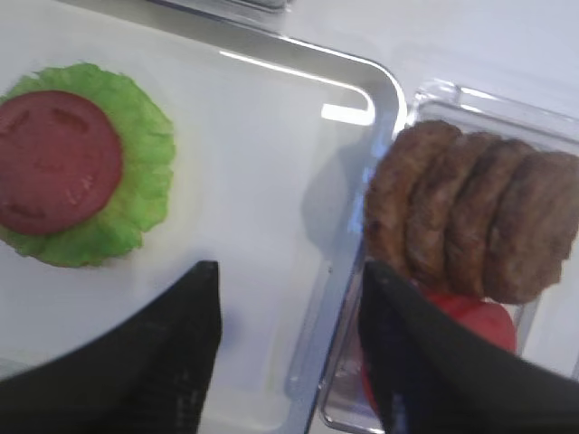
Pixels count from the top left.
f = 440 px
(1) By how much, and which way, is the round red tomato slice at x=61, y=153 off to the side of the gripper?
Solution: Left by 12.4 cm
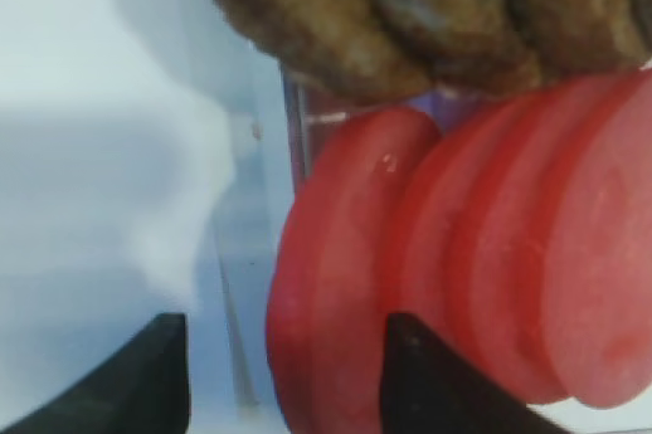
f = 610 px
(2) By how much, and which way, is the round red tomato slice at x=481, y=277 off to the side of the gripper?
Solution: Right by 4.1 cm
